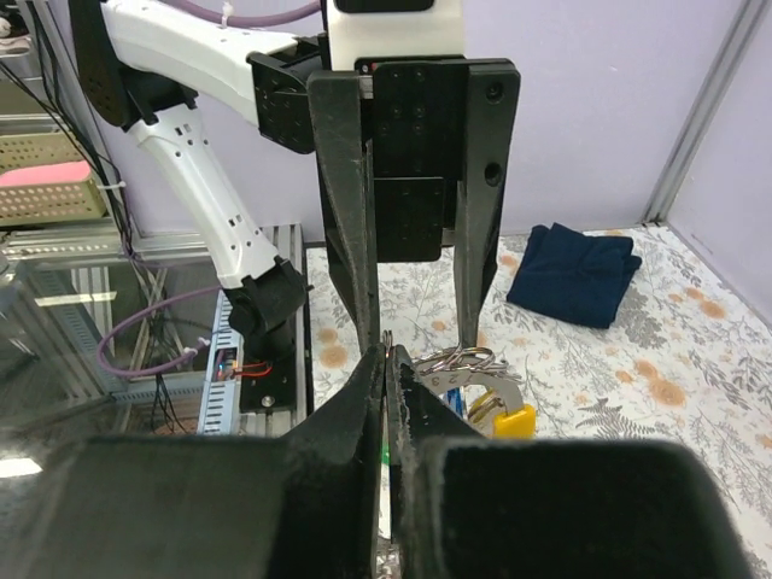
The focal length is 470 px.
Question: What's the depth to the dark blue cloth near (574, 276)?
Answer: 29.3in

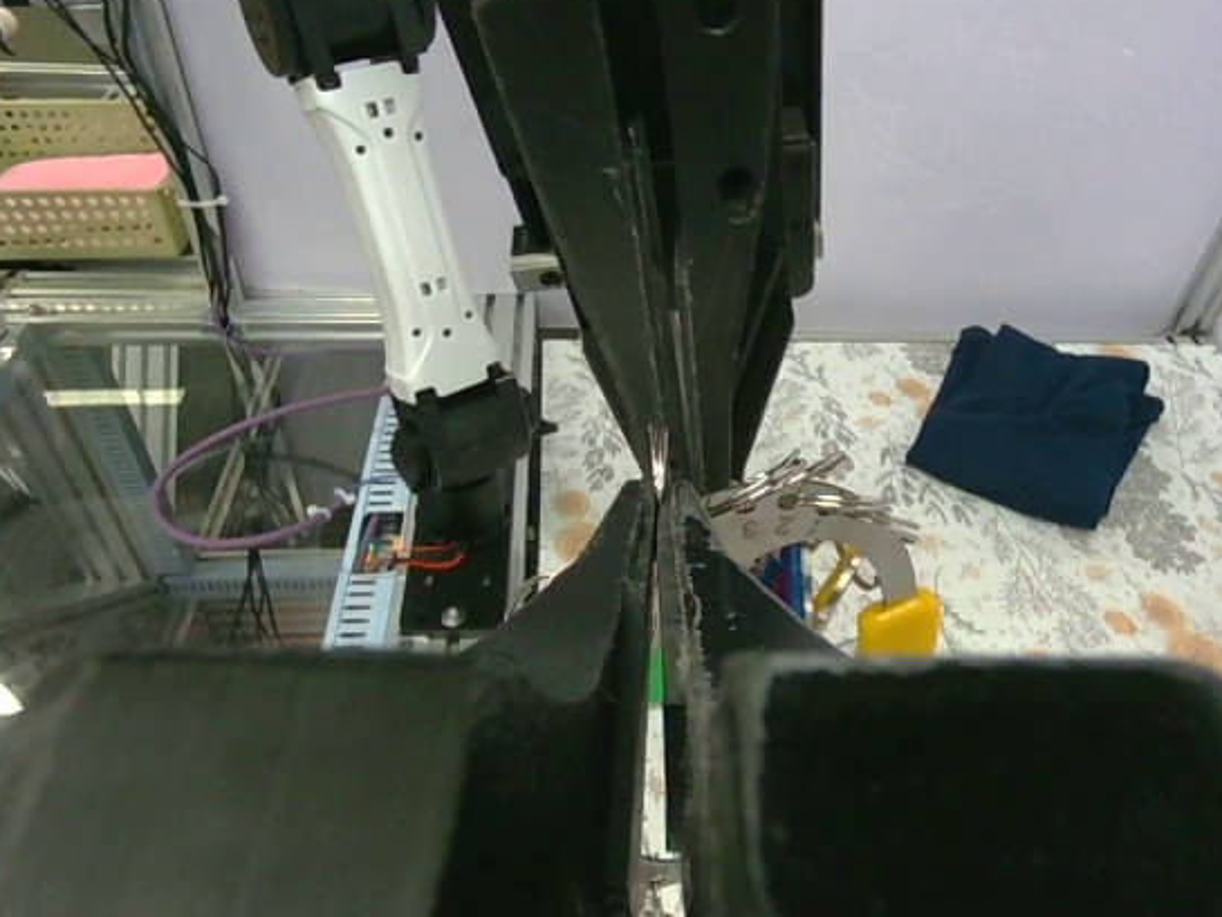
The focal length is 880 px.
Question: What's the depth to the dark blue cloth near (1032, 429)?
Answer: 29.2in

